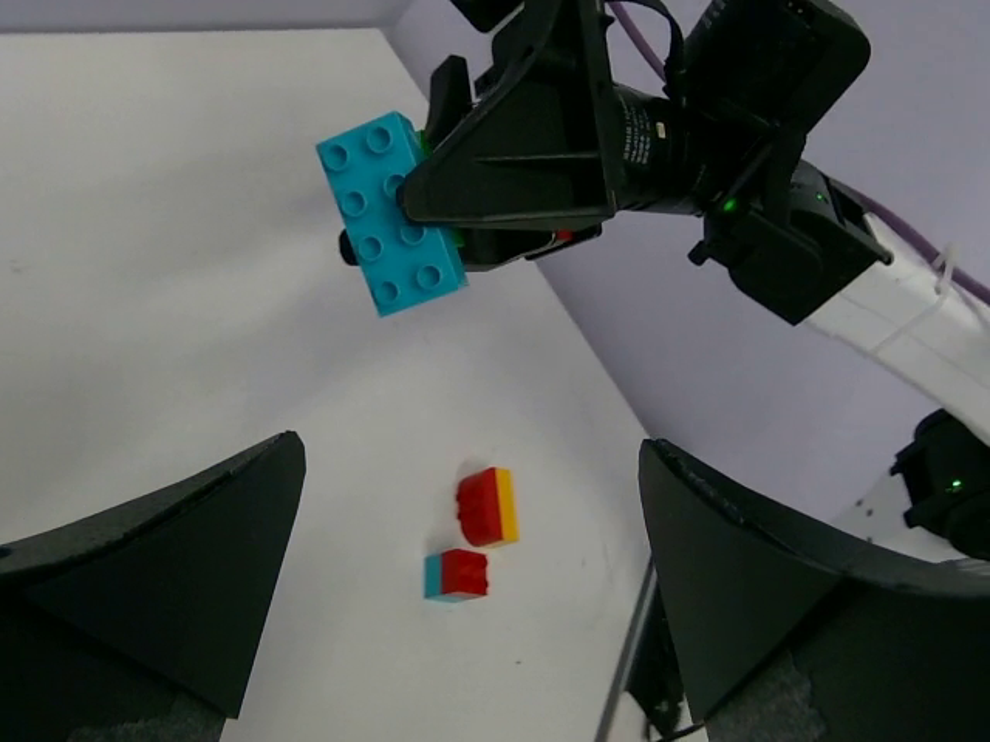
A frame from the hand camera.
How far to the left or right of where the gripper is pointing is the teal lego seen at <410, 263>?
0.9 in left.

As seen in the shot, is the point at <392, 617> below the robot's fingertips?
Yes.

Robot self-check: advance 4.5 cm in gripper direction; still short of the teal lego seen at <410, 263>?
Yes.

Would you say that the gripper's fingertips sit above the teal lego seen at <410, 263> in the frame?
No.

